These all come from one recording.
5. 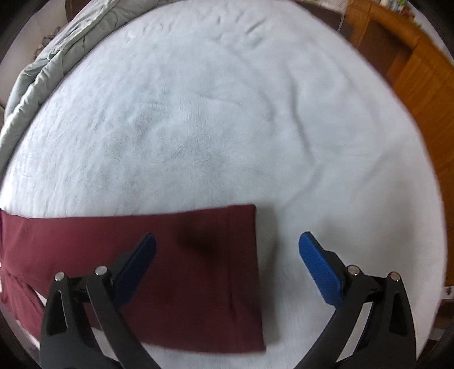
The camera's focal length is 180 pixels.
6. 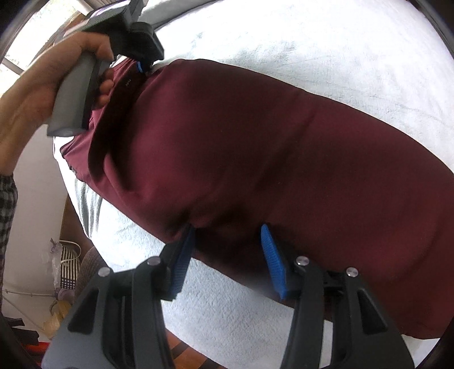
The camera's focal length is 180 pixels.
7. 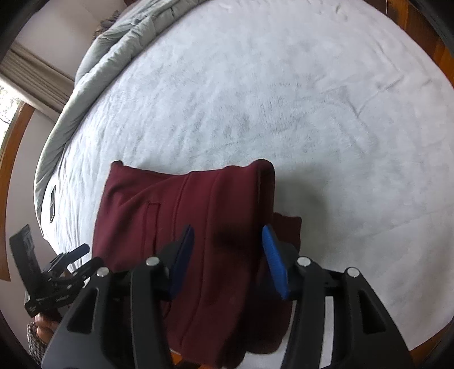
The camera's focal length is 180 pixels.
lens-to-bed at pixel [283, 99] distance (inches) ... 8.5
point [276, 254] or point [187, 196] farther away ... point [187, 196]
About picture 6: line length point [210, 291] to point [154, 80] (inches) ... 10.2
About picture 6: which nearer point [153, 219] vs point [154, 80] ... point [153, 219]
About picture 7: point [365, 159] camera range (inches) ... 6.1
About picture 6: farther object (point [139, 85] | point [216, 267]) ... point [139, 85]
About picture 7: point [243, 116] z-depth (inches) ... 9.3
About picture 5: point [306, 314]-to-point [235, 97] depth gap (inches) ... 2.8
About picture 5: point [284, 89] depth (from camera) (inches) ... 7.0
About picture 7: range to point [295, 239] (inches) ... 6.2
